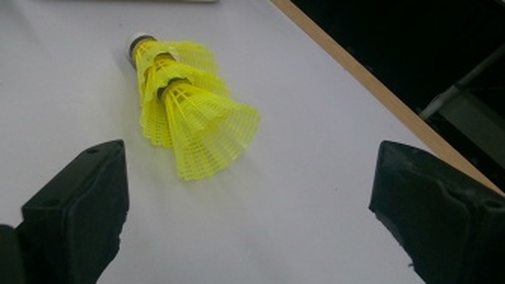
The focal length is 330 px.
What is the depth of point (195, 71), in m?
0.222
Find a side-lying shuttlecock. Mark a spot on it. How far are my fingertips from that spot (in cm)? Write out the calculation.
Where the fingertips would meet: at (247, 156), depth ≈ 11.2 cm
Side-lying shuttlecock: at (194, 121), depth ≈ 19.7 cm
Ahead = object depth - fingertip depth = 19.7 - 11.2 = 8.5 cm
Right of the fingertips ≈ -2.5 cm
Down from the fingertips ≈ -1.6 cm
Distance = √(ahead² + right² + down²) = √(8.5² + (-2.5)² + (-1.6)²) = 9.0 cm
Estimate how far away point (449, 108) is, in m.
1.442
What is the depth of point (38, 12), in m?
0.277
